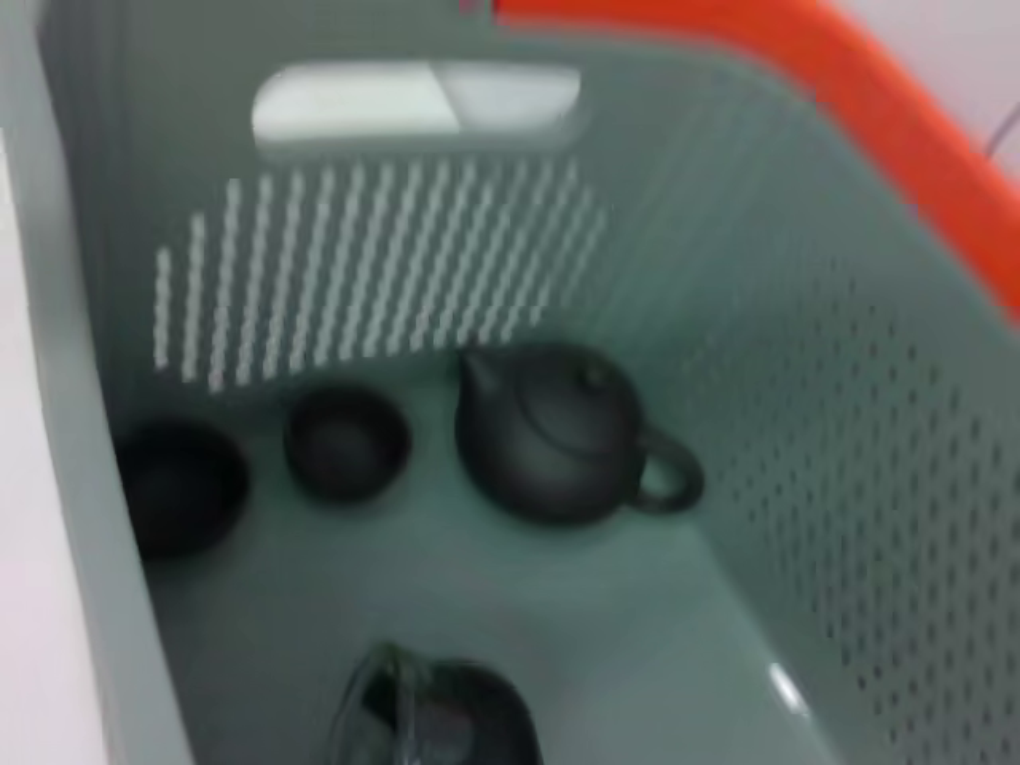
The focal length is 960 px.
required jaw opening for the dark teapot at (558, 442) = 3 inches.
